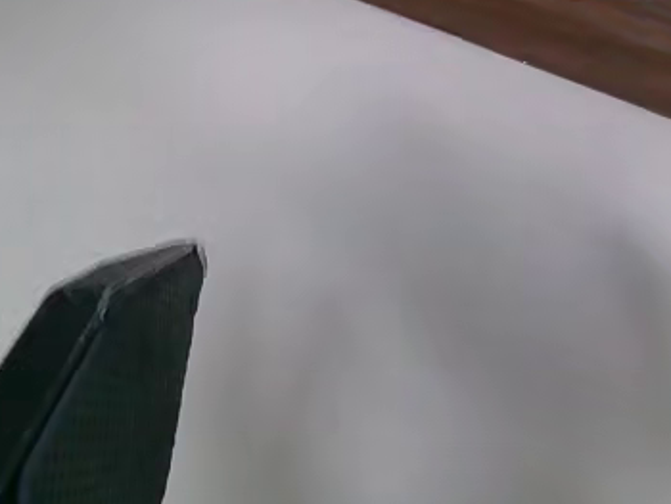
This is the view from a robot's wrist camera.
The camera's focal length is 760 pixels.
- Give me the range from the camera to the spot at (x=142, y=284).
- 82 mm
- Tell me the distance between the camera and the spot at (x=330, y=340).
- 145 mm
- Please tell me the depth of the spot at (x=478, y=414) as seen from the camera.
- 137 mm
- What depth would a depth sensor at the camera report for the spot at (x=265, y=443)?
- 133 mm
- how far the spot at (x=156, y=422) from the spot at (x=478, y=414)
- 69 mm
- Which of the two, the spot at (x=104, y=278) or the spot at (x=564, y=474), is further from the camera?
- the spot at (x=564, y=474)
- Quick one: depth of the spot at (x=156, y=422)?
- 86 mm
